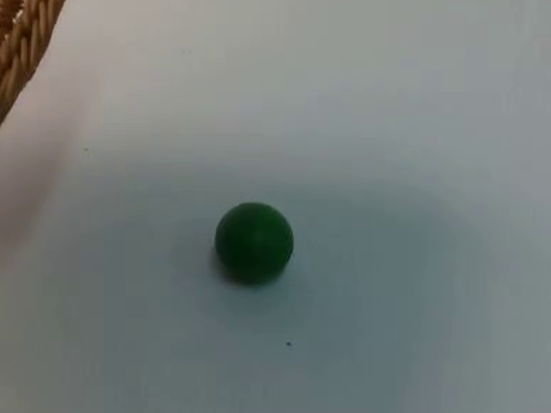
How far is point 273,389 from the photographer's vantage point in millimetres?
447

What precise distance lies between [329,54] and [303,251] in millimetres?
195

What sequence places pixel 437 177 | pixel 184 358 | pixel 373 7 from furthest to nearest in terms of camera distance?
pixel 373 7, pixel 437 177, pixel 184 358

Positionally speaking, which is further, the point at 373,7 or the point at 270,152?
the point at 373,7

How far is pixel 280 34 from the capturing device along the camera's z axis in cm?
66.1

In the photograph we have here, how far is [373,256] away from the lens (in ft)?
1.685

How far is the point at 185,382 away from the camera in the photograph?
0.447 m

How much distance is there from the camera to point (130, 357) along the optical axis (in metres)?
0.456

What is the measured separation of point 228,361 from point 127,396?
0.182ft

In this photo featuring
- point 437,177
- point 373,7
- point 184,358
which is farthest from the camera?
point 373,7

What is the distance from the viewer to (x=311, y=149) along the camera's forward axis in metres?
0.575

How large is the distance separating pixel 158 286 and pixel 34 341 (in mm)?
74

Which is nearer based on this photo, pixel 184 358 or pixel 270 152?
pixel 184 358

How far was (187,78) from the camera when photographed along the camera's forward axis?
619 mm

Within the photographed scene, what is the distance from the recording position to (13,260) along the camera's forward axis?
0.497m

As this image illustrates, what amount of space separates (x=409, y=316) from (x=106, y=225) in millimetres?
188

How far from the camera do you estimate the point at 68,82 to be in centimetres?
60.9

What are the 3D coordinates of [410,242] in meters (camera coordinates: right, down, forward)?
(0.082, 0.022, 0.523)

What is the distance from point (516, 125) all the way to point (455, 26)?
117 mm

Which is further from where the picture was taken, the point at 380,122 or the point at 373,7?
the point at 373,7

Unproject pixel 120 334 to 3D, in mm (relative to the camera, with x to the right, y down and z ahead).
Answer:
(-84, 70, 466)

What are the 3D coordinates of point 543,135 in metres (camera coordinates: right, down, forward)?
(0.184, -0.049, 0.597)

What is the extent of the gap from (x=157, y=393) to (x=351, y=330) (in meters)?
0.112
